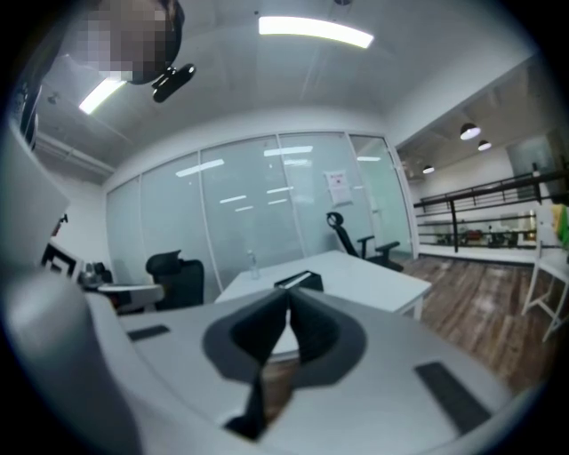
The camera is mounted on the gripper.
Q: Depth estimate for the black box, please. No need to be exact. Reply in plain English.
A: From the lens, the black box is about 58 centimetres away.
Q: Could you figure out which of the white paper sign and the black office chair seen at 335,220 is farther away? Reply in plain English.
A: Comparing how far the white paper sign and the black office chair seen at 335,220 are from the camera, the farther is the white paper sign.
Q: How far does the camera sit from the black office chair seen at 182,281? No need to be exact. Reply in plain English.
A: The distance from the camera to the black office chair seen at 182,281 is 76 centimetres.
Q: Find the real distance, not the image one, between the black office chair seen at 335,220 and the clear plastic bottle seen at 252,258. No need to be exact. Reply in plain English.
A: A string stretched from the black office chair seen at 335,220 to the clear plastic bottle seen at 252,258 would measure 92 centimetres.
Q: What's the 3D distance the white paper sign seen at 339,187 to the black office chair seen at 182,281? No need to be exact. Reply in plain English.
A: A straight line from the white paper sign seen at 339,187 to the black office chair seen at 182,281 would be 195 centimetres long.
